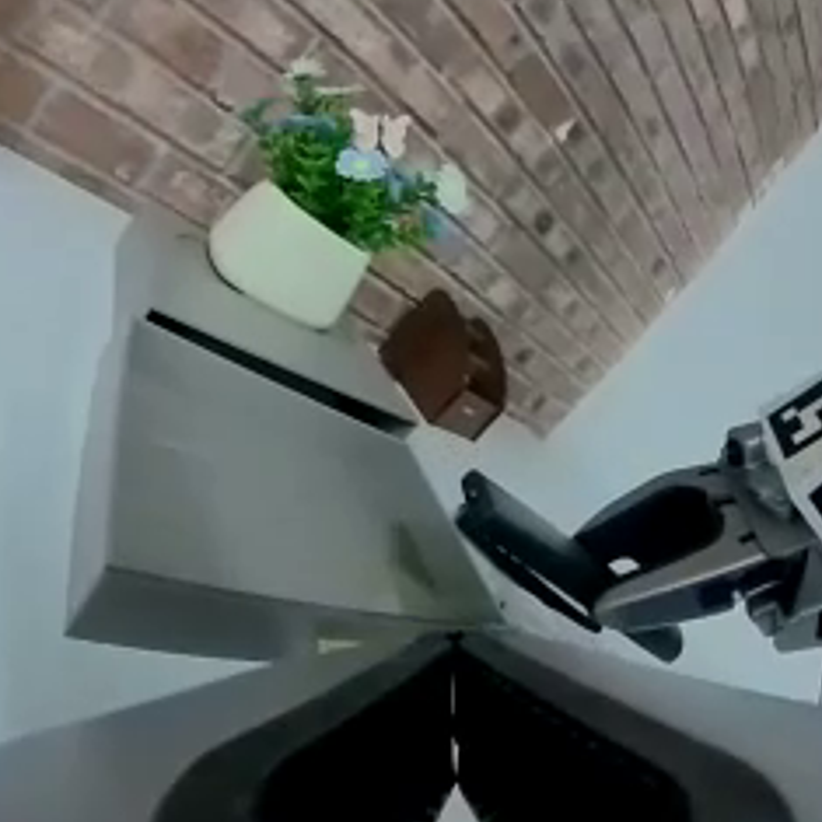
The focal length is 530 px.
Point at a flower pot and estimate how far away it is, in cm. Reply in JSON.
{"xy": [271, 253], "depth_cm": 38.4}
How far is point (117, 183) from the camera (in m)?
0.45
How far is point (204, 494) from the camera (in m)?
0.21
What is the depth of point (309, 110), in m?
0.37
